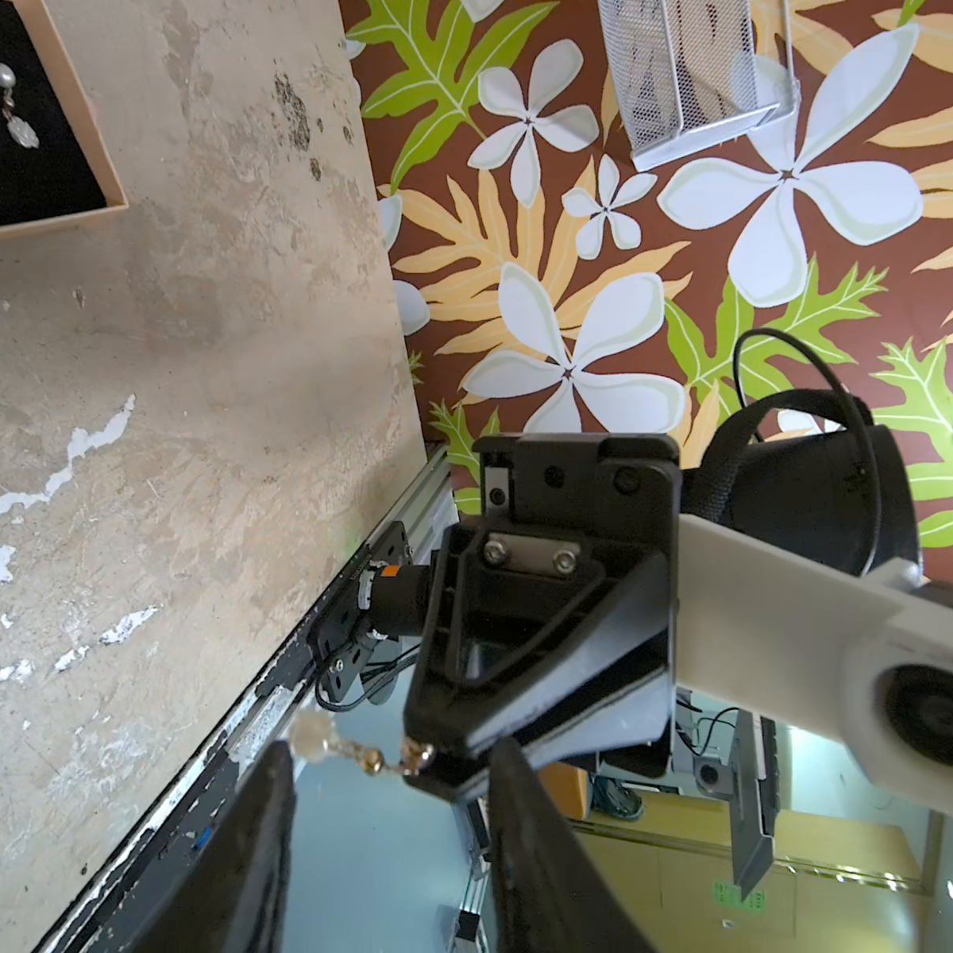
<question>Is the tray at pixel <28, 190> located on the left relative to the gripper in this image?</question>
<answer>Yes</answer>
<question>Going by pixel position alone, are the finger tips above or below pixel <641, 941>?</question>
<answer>Above</answer>
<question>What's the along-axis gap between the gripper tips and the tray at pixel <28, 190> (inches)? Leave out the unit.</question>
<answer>7.8</answer>
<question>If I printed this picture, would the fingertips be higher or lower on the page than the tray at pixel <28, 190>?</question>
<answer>Lower</answer>
